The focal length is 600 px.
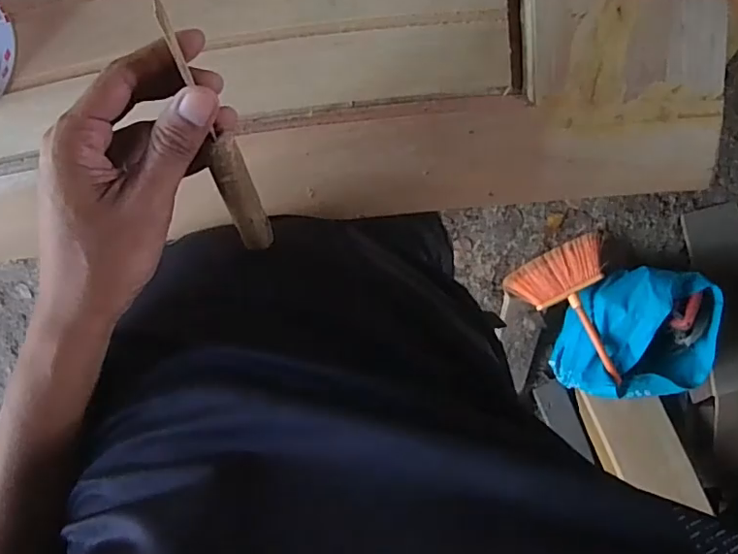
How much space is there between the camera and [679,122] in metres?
0.410

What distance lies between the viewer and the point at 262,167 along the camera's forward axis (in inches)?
16.33

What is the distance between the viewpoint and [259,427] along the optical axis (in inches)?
10.24

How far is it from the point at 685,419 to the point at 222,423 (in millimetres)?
1710

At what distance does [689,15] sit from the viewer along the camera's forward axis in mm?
369

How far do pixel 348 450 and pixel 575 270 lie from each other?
1333 millimetres

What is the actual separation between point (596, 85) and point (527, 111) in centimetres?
5.7

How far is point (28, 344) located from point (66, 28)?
0.769 ft

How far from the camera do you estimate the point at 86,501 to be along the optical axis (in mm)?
274

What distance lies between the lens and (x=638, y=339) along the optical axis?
1393mm

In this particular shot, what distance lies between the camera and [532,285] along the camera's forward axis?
1.485 m

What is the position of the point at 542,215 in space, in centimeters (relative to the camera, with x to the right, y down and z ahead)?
(43.5, -15.2, 145.1)

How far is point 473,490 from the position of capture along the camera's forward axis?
0.746 ft

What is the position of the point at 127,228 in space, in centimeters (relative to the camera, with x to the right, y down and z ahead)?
(-10.8, -2.2, 25.1)

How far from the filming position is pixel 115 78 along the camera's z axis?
0.818 ft

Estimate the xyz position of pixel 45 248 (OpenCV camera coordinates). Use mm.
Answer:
(-153, -13, 253)
